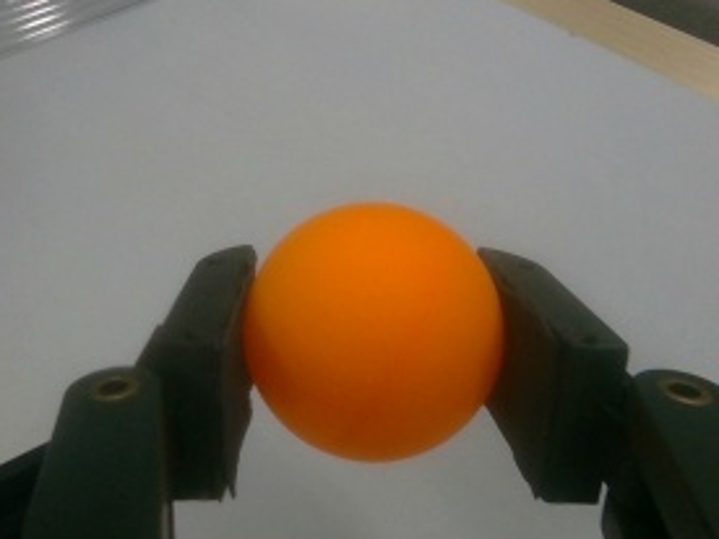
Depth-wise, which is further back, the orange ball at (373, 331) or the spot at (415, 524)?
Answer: The spot at (415, 524)
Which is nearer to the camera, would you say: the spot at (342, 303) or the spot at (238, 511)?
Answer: The spot at (342, 303)
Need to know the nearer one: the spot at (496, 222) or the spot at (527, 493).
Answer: The spot at (527, 493)
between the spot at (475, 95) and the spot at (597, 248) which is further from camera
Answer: The spot at (475, 95)
